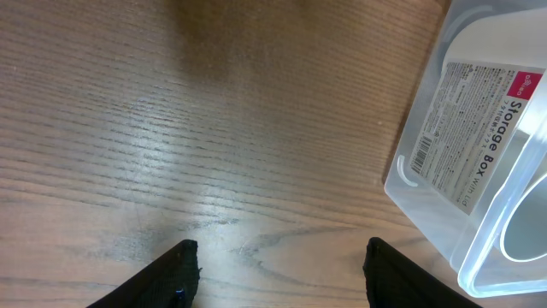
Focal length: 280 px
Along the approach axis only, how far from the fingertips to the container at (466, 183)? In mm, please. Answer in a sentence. Counting only the direction the gripper points, the container at (466, 183) is ahead of the jaw tips by 52 mm.
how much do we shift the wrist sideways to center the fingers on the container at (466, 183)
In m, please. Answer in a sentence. The sideways correction needed to align the end effector with the container at (466, 183) is 0.098 m to the right.
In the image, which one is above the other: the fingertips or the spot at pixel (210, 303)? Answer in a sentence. The fingertips appear above the spot at pixel (210, 303) in the image.
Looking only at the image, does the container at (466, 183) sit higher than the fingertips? Yes.
